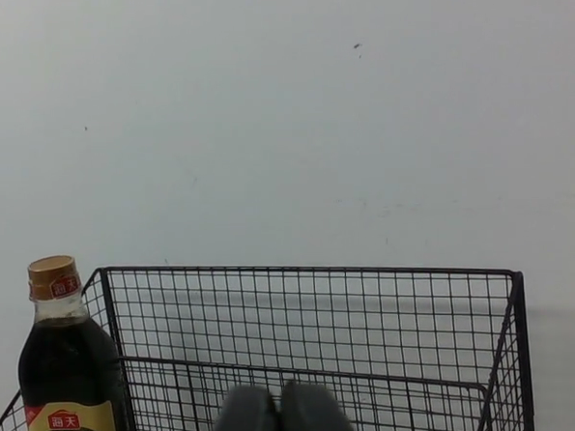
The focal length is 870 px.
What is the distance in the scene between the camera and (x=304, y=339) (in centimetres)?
73.0

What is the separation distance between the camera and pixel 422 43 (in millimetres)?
620

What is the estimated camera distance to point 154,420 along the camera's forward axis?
814mm

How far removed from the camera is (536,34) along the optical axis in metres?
0.587

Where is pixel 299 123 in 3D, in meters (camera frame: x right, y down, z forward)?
(0.009, -0.071, 0.678)

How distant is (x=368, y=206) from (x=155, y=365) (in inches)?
10.43

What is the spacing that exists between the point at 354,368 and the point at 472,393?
0.315ft

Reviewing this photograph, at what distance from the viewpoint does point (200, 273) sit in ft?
2.487

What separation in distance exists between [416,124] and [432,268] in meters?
0.108

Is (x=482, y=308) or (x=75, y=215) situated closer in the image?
(x=482, y=308)

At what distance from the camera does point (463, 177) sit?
63.4 centimetres

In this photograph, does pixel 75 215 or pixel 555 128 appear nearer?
pixel 555 128

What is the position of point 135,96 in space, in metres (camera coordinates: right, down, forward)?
(-0.128, -0.101, 0.737)

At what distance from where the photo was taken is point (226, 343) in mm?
765

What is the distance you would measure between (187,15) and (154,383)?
0.336 m

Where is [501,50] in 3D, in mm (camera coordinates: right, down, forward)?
(143, -111, 599)

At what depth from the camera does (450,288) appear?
26.09 inches

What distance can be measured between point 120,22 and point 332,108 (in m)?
0.200

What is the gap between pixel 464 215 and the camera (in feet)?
2.104

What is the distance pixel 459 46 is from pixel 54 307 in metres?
0.339
